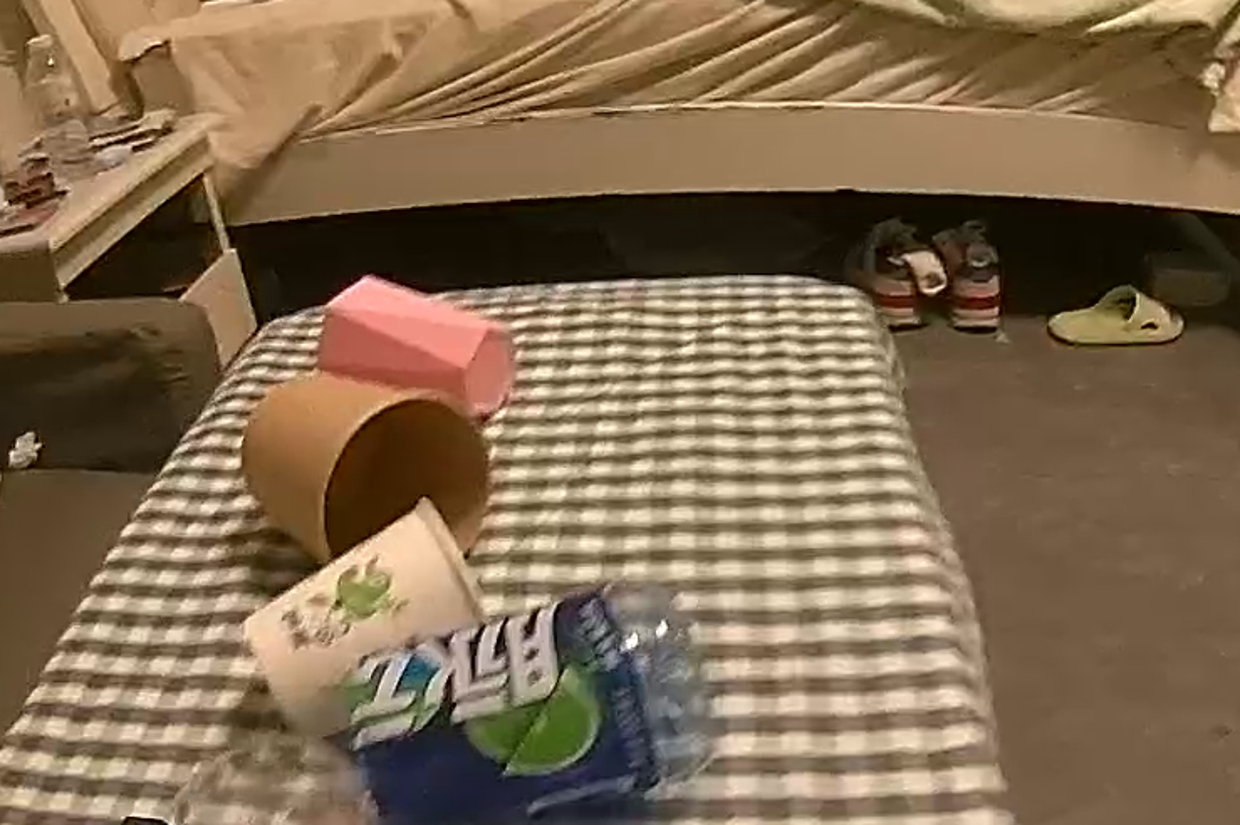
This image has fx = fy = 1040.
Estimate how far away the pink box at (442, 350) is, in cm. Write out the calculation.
Physical size ≈ 10.7 cm
Edges: (324, 317), (512, 371)
Apparent size = √((512 - 324)² + (371 - 317)²) = 196 px
Depth = focal length · physical size / apparent size = 1040 · 10.7 / 196 = 56.8 cm
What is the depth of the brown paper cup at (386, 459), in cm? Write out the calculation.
Physical size ≈ 10.8 cm
Edges: (245, 474), (485, 449)
Apparent size = √((485 - 245)² + (474 - 449)²) = 241 px
Depth = focal length · physical size / apparent size = 1040 · 10.8 / 241 = 46.6 cm
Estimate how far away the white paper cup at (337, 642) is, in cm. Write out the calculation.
Physical size ≈ 8.3 cm
Edges: (270, 688), (462, 557)
Apparent size = √((462 - 270)² + (688 - 557)²) = 232 px
Depth = focal length · physical size / apparent size = 1040 · 8.3 / 232 = 37.2 cm
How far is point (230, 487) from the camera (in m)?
0.520
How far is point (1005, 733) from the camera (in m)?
0.971
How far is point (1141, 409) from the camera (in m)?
1.380
